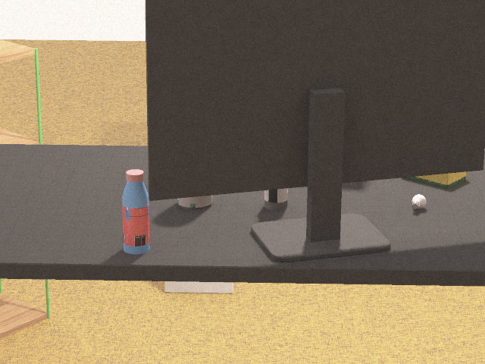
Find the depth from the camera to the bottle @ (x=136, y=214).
By my estimate, the bottle @ (x=136, y=214) is 2.32 m from the camera.
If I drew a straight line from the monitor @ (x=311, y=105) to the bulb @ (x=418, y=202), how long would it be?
The distance from the monitor @ (x=311, y=105) to the bulb @ (x=418, y=202) is 0.36 m.
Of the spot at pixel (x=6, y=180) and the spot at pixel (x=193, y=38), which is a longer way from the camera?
Seen from the camera, of the spot at pixel (x=6, y=180) and the spot at pixel (x=193, y=38) the further one is the spot at pixel (x=6, y=180).
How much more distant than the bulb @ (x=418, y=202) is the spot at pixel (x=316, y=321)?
The extra depth of the spot at pixel (x=316, y=321) over the bulb @ (x=418, y=202) is 1.37 m.
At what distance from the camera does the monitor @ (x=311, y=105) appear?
The z-distance from the camera to the monitor @ (x=311, y=105) is 2.31 m.
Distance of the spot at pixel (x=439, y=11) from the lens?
The z-distance from the camera to the spot at pixel (x=439, y=11) is 2.33 m.
